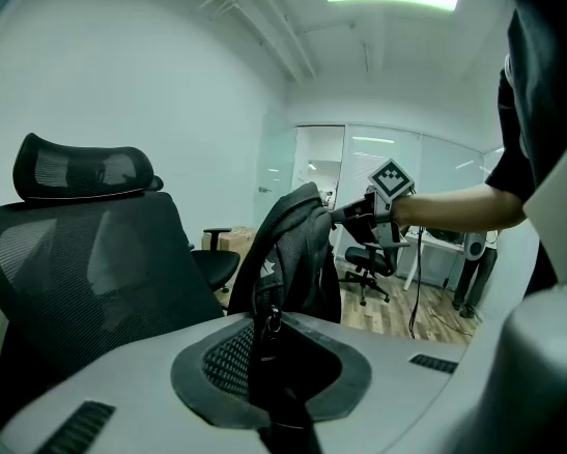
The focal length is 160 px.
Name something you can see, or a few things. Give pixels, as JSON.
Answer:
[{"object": "small metal zip ring", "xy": [271, 318]}]

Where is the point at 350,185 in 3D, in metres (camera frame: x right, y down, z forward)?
(1.235, -0.771, 2.767)

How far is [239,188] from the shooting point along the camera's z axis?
212.7 centimetres

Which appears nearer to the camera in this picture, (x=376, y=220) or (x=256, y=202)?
(x=376, y=220)

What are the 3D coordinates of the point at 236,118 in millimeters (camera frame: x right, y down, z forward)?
(-577, -1438, 1791)

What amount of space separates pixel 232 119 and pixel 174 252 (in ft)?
6.592

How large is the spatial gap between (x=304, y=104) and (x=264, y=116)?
1146 millimetres

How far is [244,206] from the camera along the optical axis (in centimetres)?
228.8

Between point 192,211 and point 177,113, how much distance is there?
39.24 inches

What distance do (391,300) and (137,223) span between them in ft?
7.867

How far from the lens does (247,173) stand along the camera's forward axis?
2205mm

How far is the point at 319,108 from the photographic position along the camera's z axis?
8.931 feet

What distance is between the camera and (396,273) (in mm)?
2446

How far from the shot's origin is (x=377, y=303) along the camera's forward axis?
5.226ft

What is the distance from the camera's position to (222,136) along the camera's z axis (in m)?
1.655

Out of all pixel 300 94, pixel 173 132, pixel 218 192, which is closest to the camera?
pixel 173 132

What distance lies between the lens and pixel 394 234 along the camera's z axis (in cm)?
28.7

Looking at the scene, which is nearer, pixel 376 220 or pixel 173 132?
pixel 376 220
